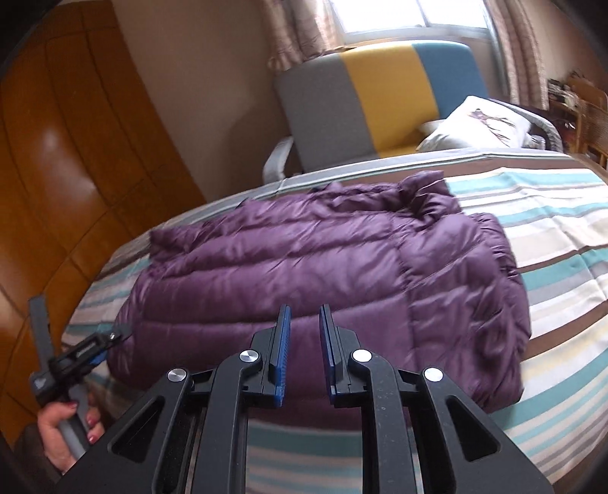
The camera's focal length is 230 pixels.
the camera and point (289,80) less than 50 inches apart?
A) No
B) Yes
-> B)
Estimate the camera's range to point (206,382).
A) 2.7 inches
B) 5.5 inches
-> A)
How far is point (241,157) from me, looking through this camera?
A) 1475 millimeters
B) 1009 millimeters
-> A)
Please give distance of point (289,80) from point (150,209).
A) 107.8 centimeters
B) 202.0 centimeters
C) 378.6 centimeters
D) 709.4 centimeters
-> A)
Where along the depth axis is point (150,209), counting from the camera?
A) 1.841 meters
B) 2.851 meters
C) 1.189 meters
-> C)
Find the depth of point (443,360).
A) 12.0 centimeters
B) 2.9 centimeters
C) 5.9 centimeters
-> A)
